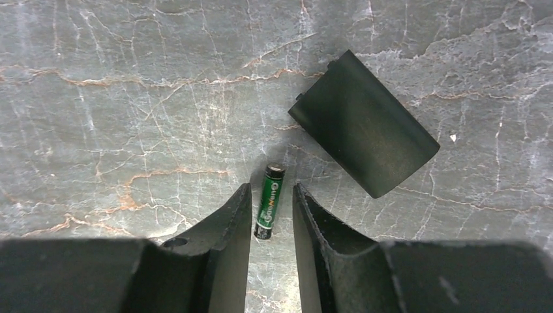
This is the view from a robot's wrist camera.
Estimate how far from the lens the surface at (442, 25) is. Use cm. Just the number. 11.8
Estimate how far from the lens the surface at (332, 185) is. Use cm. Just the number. 15.0
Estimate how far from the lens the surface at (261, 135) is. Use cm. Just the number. 14.5
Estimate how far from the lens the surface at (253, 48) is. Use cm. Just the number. 13.1
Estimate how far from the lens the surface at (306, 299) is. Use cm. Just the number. 9.0
